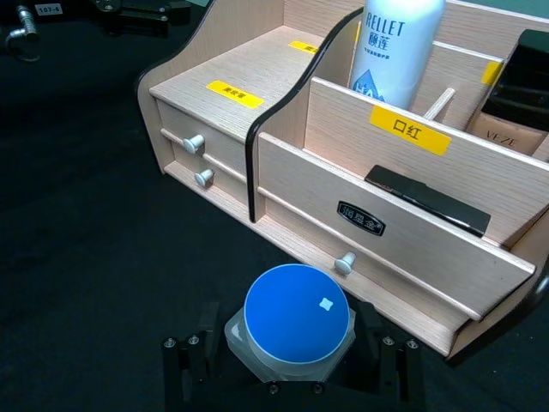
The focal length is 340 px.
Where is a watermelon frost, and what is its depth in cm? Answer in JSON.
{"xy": [298, 312], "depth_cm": 16.9}
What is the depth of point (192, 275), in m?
0.243
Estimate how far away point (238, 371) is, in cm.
20.0
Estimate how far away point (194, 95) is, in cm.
25.4
